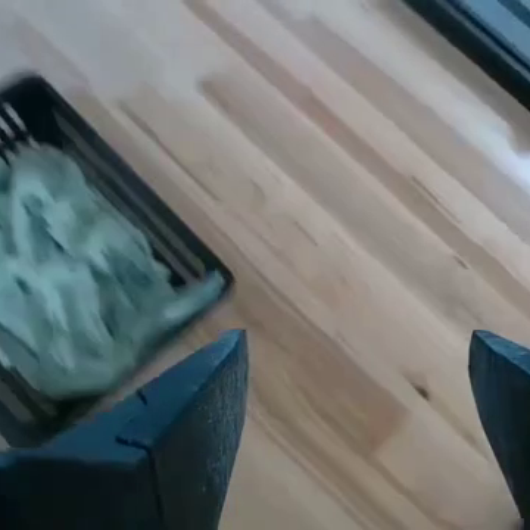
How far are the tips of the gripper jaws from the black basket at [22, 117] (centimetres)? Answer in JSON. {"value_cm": 24.0}
